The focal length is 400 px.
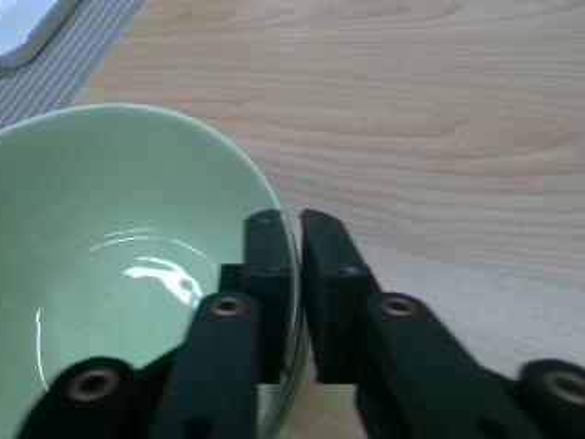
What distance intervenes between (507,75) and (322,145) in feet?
0.361

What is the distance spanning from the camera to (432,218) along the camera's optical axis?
203 mm

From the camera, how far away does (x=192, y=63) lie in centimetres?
29.9

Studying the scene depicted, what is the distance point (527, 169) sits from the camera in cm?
20.6

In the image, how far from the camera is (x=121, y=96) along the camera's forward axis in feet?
0.980

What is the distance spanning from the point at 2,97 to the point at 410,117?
0.347 metres

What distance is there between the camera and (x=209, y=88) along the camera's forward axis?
0.922 ft

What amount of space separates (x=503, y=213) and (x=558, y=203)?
23 mm

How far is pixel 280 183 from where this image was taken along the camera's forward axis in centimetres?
23.1

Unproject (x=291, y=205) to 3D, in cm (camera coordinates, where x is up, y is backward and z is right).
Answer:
(0.8, -22.3, -0.1)

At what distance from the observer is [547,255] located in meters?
0.185

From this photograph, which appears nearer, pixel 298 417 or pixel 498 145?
pixel 298 417

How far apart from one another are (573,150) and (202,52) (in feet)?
0.815

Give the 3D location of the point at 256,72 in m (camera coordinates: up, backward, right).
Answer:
(0.104, -0.279, -0.026)

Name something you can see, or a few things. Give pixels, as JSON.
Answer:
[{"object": "bowl", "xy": [53, 302]}]

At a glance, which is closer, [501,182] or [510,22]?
[501,182]

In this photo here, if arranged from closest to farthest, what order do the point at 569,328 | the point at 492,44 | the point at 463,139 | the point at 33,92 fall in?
the point at 569,328, the point at 463,139, the point at 492,44, the point at 33,92

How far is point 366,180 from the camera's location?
0.220 meters
